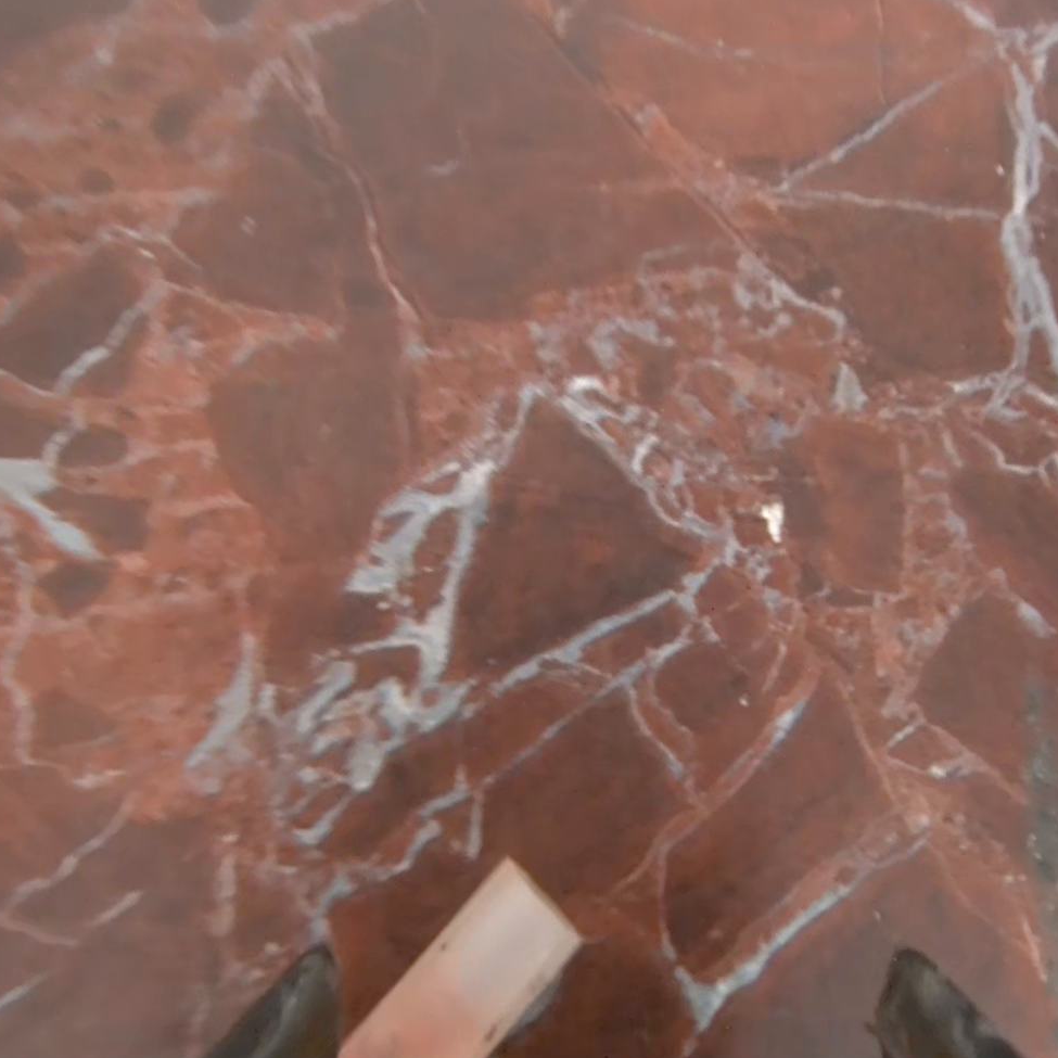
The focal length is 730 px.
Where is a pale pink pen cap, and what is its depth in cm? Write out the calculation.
Location: (502, 946)
Endpoints: (398, 981), (488, 1056)
Span in the image = √((488 - 398)² + (1056 - 981)²) = 117 px
Physical span ≈ 1.7 cm
Distance = focal length × physical span / span in the image = 730 × 1.7 / 117 = 10.6 cm
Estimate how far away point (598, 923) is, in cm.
11.4
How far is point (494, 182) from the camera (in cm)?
13.6
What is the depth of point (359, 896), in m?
0.110
